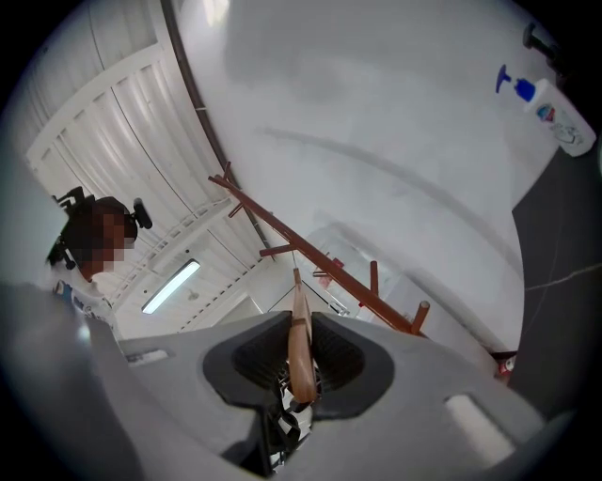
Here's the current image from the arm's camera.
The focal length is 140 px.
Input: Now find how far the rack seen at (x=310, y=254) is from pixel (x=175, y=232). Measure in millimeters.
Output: 2092
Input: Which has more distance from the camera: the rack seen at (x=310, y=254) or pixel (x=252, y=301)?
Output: pixel (x=252, y=301)
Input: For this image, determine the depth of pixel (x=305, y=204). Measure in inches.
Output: 32.3
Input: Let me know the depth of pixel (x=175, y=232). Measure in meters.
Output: 1.530
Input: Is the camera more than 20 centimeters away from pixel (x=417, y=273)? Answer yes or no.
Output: yes
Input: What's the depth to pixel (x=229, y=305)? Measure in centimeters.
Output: 295.0
